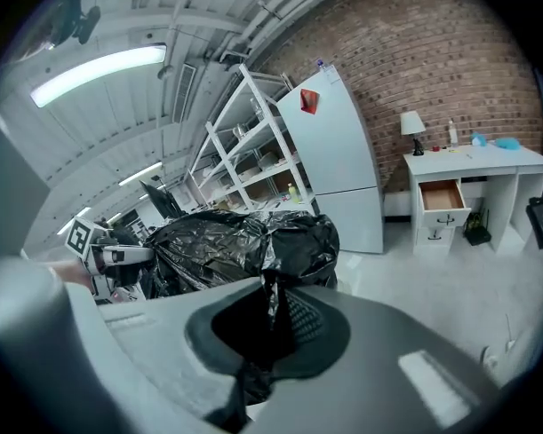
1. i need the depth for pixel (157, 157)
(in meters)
3.110 m
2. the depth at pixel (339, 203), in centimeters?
105.4 cm
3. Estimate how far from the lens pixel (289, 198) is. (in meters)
1.621 m
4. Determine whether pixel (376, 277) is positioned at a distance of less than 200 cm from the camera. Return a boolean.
true
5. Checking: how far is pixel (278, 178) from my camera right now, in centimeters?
214.2 cm
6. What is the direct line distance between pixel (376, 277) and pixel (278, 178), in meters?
1.837 m
